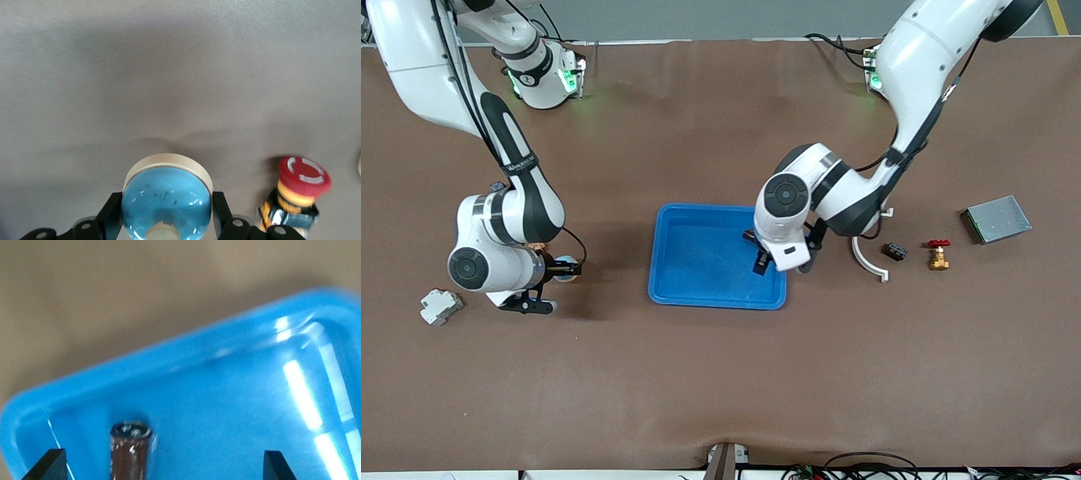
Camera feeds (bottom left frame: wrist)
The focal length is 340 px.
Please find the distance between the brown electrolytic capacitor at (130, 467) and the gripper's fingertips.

about 7.3 cm

